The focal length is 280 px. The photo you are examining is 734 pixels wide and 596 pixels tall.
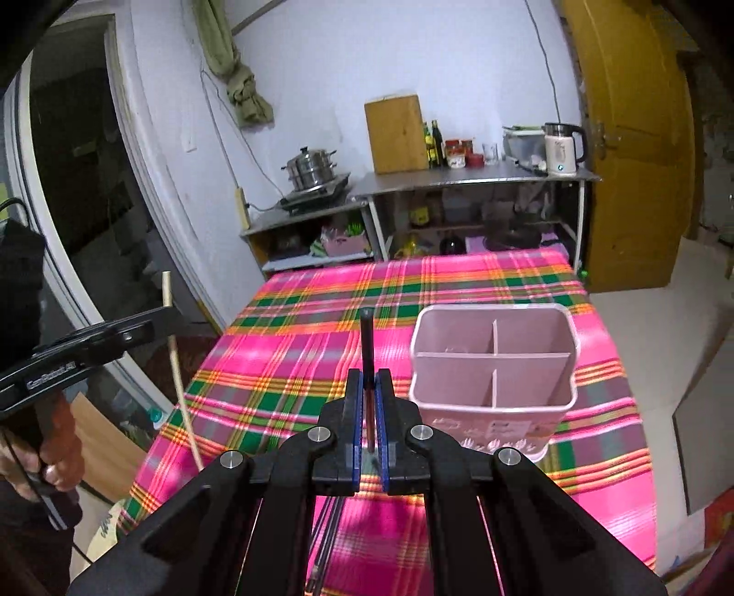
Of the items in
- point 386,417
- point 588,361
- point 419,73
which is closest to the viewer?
point 386,417

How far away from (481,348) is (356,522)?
9.25 inches

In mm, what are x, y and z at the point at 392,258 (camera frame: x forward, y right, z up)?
(1528, 148, 274)

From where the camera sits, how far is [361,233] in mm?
1349

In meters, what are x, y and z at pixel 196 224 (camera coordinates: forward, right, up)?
(1.157, -0.830, 0.411)

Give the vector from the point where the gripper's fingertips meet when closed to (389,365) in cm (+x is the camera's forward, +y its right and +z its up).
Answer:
(28.1, 3.4, -4.8)

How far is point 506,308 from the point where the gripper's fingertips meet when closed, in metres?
0.18

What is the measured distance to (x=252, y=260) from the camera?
1.55m

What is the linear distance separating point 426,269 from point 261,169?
1.46m

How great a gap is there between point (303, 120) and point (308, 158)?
1.385ft

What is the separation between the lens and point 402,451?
7.4 centimetres

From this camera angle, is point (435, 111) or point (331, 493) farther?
point (435, 111)

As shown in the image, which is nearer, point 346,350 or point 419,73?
point 346,350

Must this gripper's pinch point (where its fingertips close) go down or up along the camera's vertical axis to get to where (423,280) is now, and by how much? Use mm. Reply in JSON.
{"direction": "up", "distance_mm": 94}

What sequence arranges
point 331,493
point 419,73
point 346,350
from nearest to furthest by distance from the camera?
point 331,493 → point 346,350 → point 419,73

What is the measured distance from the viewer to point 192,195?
111.2cm

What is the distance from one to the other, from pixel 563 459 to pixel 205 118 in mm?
1832

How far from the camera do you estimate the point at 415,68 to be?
43.81 inches

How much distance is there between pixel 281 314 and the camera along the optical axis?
1.986ft

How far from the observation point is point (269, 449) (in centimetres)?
34.1

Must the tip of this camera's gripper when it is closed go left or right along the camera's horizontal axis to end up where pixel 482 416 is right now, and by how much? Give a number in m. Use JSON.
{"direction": "right", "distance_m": 0.096}

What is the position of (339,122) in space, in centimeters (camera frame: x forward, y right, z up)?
(140.8, -15.5, 110.2)

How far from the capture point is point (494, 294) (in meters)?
0.48

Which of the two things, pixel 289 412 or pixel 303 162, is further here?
pixel 303 162

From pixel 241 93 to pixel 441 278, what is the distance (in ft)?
5.40

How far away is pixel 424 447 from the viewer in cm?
7.3

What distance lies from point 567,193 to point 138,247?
3.62 meters
